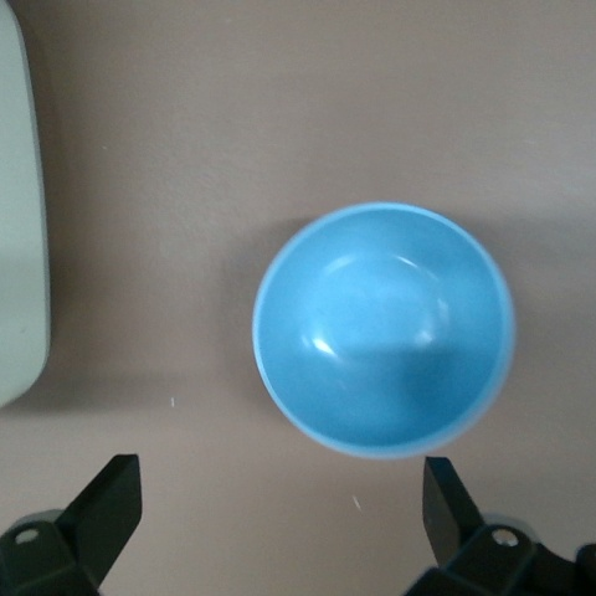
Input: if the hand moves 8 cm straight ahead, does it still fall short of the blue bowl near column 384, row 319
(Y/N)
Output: Y
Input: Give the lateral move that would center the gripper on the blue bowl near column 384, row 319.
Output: 5.3 cm to the right
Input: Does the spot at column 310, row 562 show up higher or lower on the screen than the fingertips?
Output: lower
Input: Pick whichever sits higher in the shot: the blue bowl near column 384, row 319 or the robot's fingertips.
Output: the blue bowl near column 384, row 319
